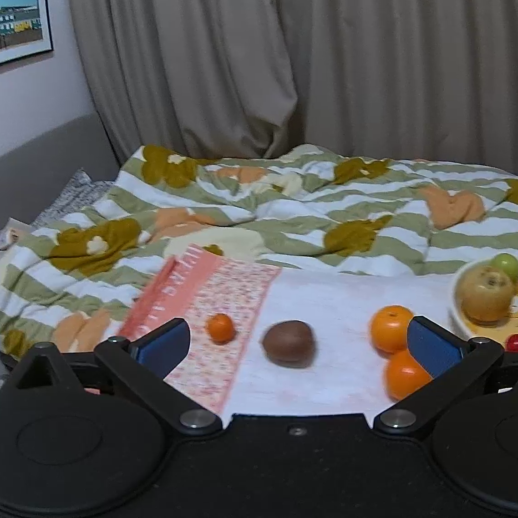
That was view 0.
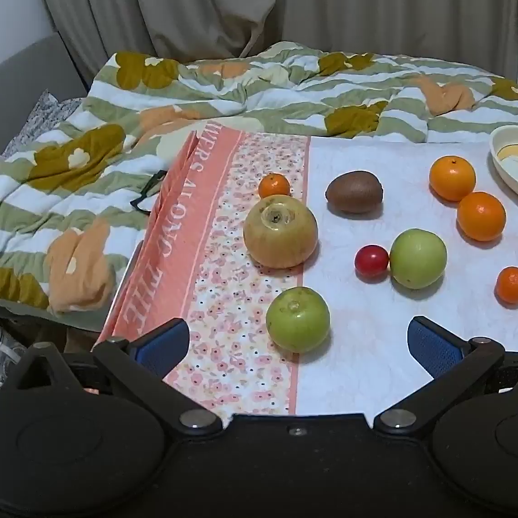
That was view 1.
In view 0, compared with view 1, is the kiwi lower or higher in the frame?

Lower.

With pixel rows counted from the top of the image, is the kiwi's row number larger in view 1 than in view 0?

No.

